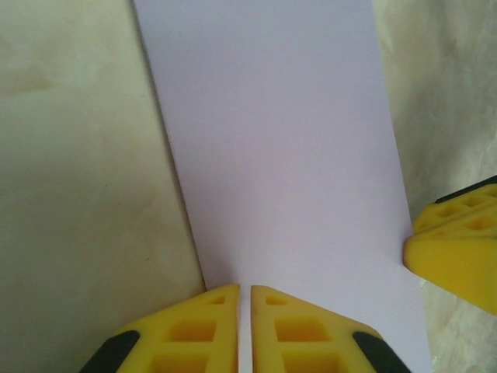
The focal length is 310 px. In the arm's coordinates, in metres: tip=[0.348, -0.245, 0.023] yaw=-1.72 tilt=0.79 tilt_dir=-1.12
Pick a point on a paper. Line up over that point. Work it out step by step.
Paper: at (272, 91)
Spot straight below the gripper: (231, 293)
Gap right in the image ~ 0.016 m
Gap up in the image ~ 0.067 m
Image right, in the arm's axes = (cos(yaw), sin(yaw)) = (cos(-1.72), sin(-1.72)) = (-0.149, -0.989)
Image up, in the arm's axes = (-sin(yaw), cos(yaw)) = (0.989, -0.149)
Move = gap right * image right + gap up * image up = 0.016 * (-0.149, -0.989) + 0.067 * (0.989, -0.149) = (0.064, -0.026) m
Target = tip + move = (0.348, -0.245) + (0.064, -0.026) = (0.412, -0.271) m
Distance to move = sqrt(0.064**2 + (-0.026)**2) = 0.069 m
Already lined up (within 0.02 m)? 0.069 >= 0.02, so no
